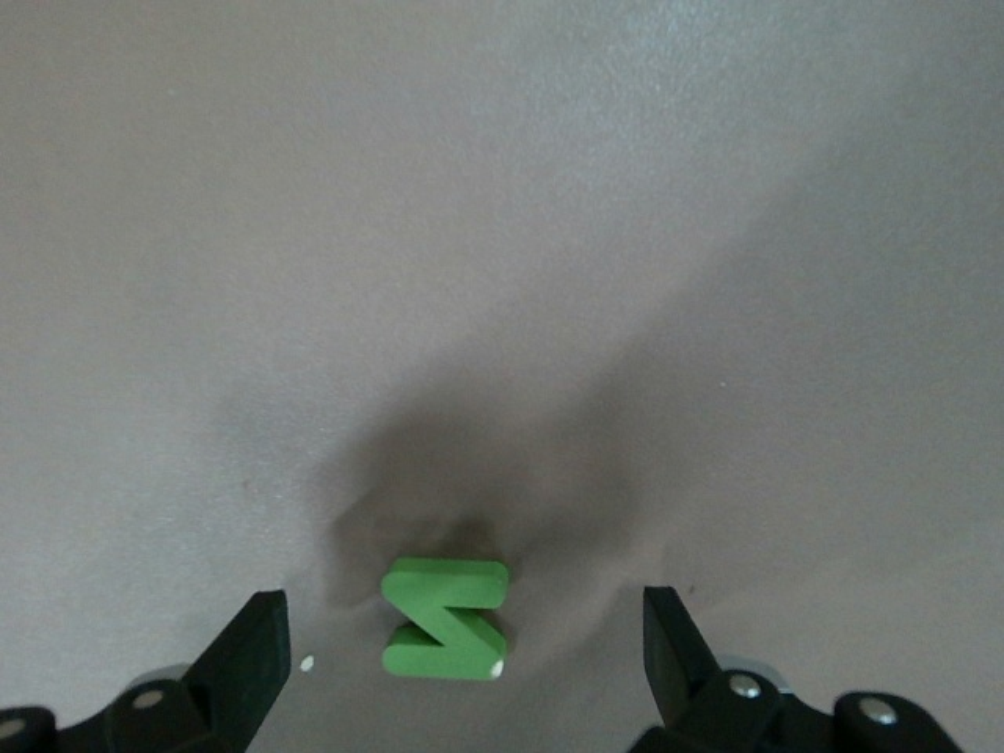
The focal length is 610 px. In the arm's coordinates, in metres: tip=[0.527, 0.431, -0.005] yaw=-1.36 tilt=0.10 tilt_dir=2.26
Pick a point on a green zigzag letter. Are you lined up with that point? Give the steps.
Green zigzag letter: pixel (446, 620)
Going straight down, the gripper lands at: (465, 600)
Gap right in the image ≈ -0.003 m
Gap up in the image ≈ -0.001 m
Image right, in the arm's axes = (cos(yaw), sin(yaw)) = (cos(-1.36), sin(-1.36)) = (0.209, -0.978)
Image up, in the arm's axes = (-sin(yaw), cos(yaw)) = (0.978, 0.209)
Move = gap right × image right + gap up × image up = -0.003 × (0.209, -0.978) + (-0.001) × (0.978, 0.209) = (-0.002, 0.003) m
Target = tip + move = (0.527, 0.431) + (-0.002, 0.003) = (0.525, 0.434) m
Length of the move = √((-0.002)² + 0.003²) = 0.004 m
Lined up (within 0.02 m)? 0.004 < 0.02, so yes
